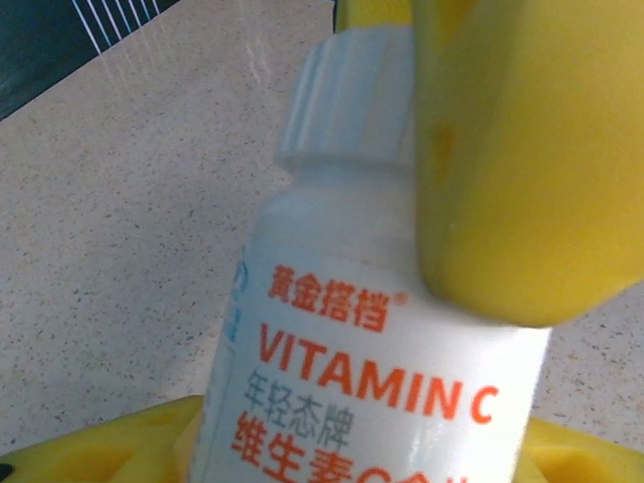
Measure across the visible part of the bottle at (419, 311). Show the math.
Real size ≈ 3.7 cm
Edges: (238, 267), (546, 342)
Size in pixels = √((546 − 238)² + (342 − 267)²) = 317 px
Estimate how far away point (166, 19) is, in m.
0.61
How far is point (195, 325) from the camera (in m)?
0.32
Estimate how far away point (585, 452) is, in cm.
6.8
